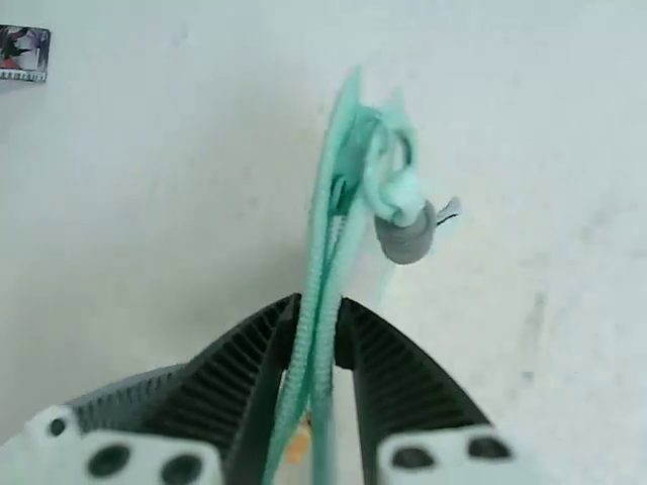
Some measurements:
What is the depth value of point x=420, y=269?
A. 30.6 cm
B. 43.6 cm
A
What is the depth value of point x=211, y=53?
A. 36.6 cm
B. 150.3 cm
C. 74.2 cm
A
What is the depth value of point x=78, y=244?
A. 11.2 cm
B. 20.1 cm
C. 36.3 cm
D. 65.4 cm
C
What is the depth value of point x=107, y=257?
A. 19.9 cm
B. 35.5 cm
B
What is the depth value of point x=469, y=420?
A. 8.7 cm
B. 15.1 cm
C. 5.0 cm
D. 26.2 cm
A
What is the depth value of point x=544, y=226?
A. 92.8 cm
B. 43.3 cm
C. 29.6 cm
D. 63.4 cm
C
